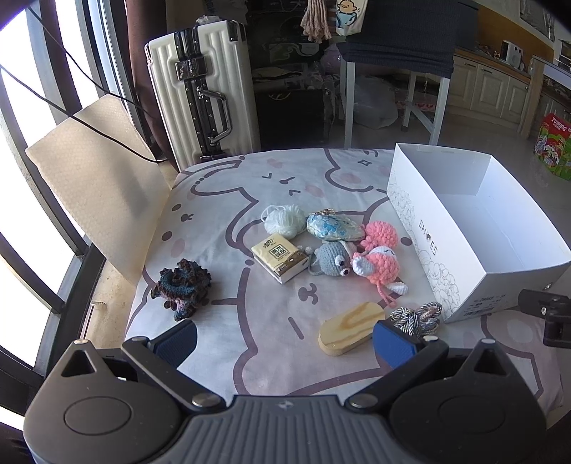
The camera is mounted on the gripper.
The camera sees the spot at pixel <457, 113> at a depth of 1373mm.
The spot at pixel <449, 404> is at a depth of 49mm.
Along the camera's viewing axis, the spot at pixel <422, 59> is 547mm out.
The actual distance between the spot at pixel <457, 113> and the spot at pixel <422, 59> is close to 1218mm.
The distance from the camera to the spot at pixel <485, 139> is 1117mm.
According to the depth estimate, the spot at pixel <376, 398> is 57mm from the camera.
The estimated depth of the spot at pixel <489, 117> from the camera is 1368mm.
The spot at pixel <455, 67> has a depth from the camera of 1122mm.
